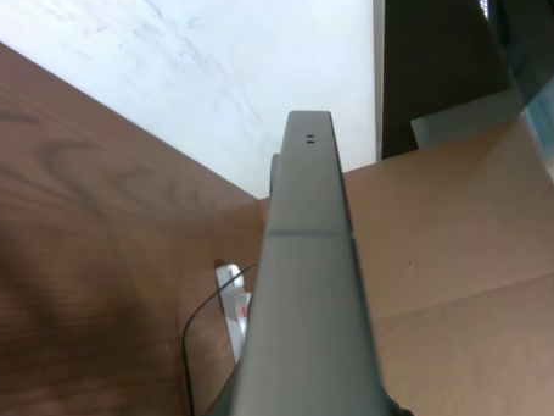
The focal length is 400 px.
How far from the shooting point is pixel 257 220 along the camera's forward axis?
111.6 cm

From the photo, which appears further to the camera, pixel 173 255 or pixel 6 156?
pixel 173 255

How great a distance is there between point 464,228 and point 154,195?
0.779 m

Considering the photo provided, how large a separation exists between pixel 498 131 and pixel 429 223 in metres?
0.308

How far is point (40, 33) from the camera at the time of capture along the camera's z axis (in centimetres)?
39.2

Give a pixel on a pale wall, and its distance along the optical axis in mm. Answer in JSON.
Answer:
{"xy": [228, 59], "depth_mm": 497}

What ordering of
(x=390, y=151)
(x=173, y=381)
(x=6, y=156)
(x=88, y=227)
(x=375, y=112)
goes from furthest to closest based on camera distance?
(x=390, y=151)
(x=375, y=112)
(x=173, y=381)
(x=88, y=227)
(x=6, y=156)

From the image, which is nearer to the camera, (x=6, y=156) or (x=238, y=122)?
(x=6, y=156)

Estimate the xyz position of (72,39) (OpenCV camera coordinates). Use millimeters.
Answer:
(-200, -166, 408)

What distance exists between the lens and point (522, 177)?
962 millimetres

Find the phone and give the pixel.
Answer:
[309,266]

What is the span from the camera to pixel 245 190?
3.448 feet

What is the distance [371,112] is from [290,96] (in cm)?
21.3

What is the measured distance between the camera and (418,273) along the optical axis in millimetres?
1005

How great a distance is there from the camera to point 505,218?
0.962 metres

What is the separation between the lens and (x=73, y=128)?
0.454 m

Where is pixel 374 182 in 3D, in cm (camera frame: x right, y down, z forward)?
(26.9, -7.0, 106.9)

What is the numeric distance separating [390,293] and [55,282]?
2.727 feet

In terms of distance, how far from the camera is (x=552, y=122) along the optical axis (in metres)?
2.838
